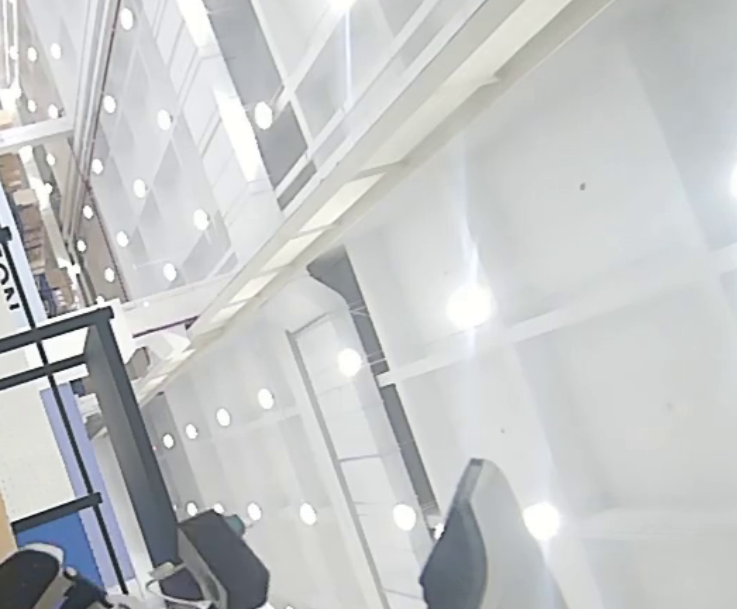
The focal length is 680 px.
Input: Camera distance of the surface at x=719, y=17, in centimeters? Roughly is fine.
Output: 510 centimeters
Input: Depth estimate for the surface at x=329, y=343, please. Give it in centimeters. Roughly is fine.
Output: 688 centimeters
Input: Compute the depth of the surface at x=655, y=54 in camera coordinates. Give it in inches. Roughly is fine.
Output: 206 inches
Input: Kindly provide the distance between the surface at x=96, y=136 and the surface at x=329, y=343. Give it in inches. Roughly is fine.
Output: 117 inches
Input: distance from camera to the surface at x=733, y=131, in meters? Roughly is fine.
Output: 5.13 meters
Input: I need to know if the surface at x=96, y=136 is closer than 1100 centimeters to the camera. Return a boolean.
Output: true
